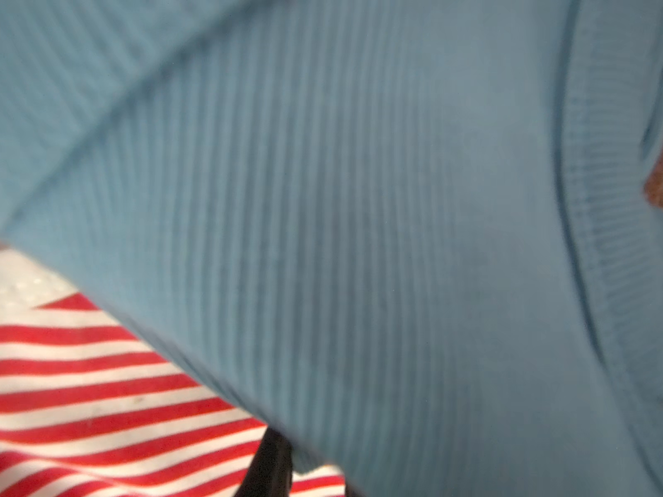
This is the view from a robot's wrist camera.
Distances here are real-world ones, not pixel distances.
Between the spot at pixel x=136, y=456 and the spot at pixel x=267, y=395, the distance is 6.0 cm.
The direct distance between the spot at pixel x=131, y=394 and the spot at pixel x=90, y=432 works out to 1.4 cm.
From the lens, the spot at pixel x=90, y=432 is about 7.4 cm away.
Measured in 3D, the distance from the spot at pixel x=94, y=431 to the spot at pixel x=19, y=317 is 3.7 cm.
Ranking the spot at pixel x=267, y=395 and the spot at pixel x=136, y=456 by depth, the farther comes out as the spot at pixel x=136, y=456.
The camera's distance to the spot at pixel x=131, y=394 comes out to 7.6 cm.
